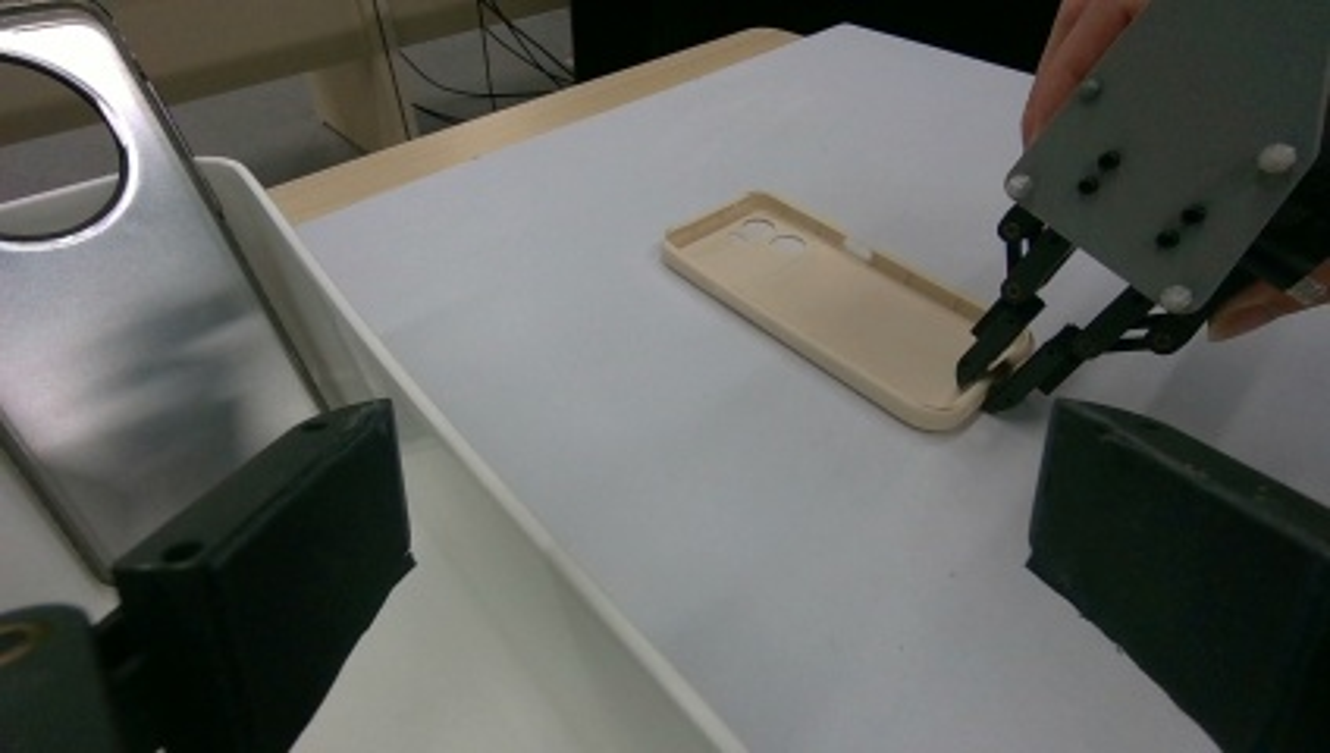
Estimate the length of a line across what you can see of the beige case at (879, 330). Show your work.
True size ~ 16.7 cm
Endpoints: (689, 226), (987, 389)
Size in the image = sqrt((987 - 689)**2 + (389 - 226)**2) = 340 px
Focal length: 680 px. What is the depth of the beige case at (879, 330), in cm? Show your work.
Distance = focal length * true size / size in the image = 680 * 16.7 / 340 = 33.4 cm
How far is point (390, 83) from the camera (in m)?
1.578
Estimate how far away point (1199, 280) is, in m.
0.163
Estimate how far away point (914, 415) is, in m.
0.267
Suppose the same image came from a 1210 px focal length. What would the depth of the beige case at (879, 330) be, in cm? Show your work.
Distance = focal length * true size / size in the image = 1210 * 16.7 / 340 = 59.4 cm
